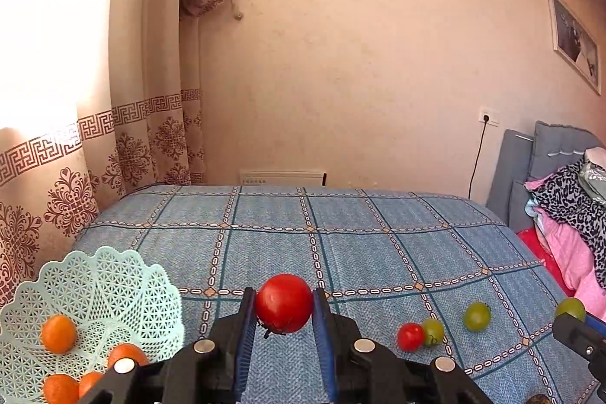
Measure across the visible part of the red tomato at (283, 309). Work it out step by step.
Physical size ~ 2.7 cm
Edge pixels: (283, 274), (283, 333)
Size in pixels = 333 - 274 = 59 px
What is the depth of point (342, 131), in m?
1.17
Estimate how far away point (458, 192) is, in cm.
133.1
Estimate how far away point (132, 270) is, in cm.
24.7
